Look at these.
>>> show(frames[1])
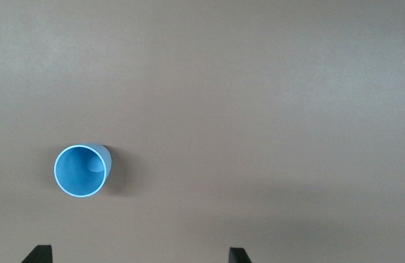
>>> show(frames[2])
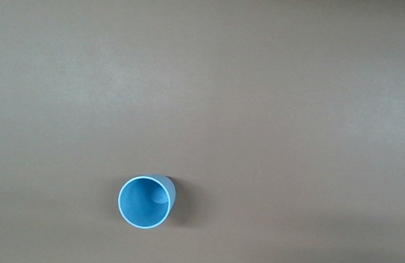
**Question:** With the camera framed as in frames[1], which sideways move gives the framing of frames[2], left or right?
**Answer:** Left

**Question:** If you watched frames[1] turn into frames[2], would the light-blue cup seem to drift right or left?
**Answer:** Right

